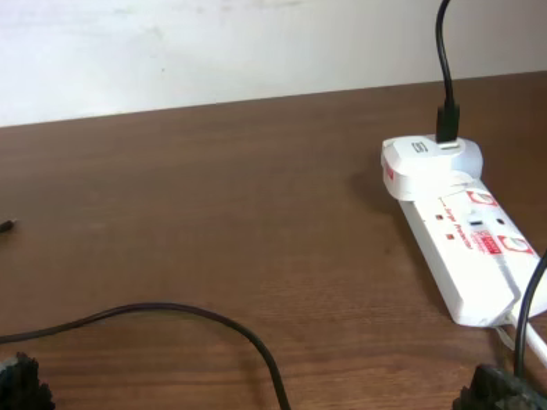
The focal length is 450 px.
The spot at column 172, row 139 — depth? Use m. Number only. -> 0.528
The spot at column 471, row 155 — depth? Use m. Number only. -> 0.343
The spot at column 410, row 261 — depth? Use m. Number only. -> 0.335
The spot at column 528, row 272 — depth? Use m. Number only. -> 0.285
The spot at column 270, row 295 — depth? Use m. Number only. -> 0.316
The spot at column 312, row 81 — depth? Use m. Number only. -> 0.600
